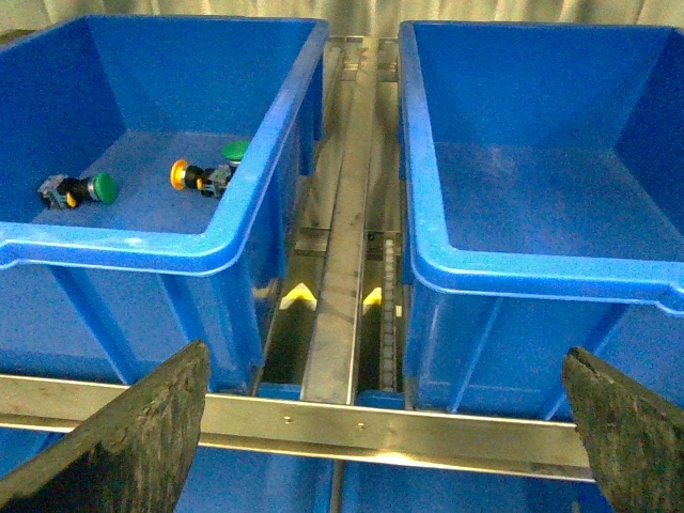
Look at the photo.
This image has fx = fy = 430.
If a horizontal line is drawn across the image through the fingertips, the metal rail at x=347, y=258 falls above it.
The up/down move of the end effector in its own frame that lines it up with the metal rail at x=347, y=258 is 13.0 cm down.
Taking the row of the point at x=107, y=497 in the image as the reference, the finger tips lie above it.
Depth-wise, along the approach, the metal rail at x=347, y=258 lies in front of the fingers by 27.7 cm.
